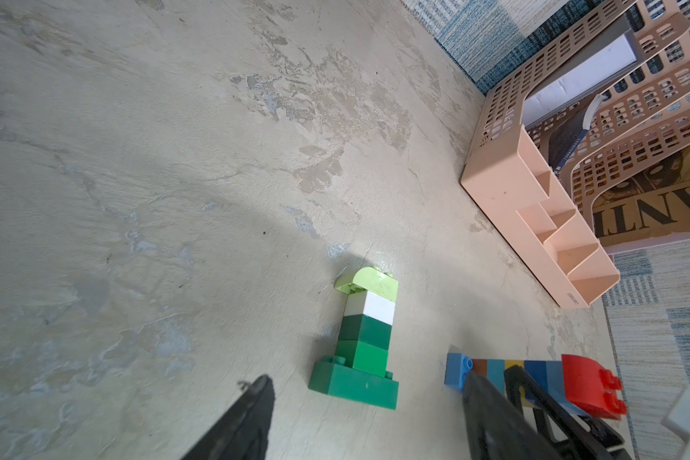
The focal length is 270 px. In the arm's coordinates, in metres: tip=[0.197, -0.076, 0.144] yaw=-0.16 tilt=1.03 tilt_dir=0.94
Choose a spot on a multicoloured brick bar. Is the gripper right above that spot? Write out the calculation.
Multicoloured brick bar: at (582, 384)
Where the gripper would land: (262, 373)
Offset right in the picture: about 0.191 m
Offset up in the picture: about -0.008 m
Picture right, in the arm's axes = (cos(yaw), sin(yaw)) = (cos(-0.16), sin(-0.16)) = (0.987, -0.159)
Picture up, in the arm's axes = (-sin(yaw), cos(yaw)) = (0.159, 0.987)
Move = offset right * picture right + offset up * picture up = 0.191 * (0.987, -0.159) + (-0.008) * (0.159, 0.987) = (0.187, -0.038) m
Goal = tip + move = (0.197, -0.076) + (0.187, -0.038) = (0.384, -0.114) m
Length of the move = sqrt(0.187^2 + (-0.038)^2) = 0.191 m
Lined up (within 0.02 m)? 0.191 >= 0.02, so no
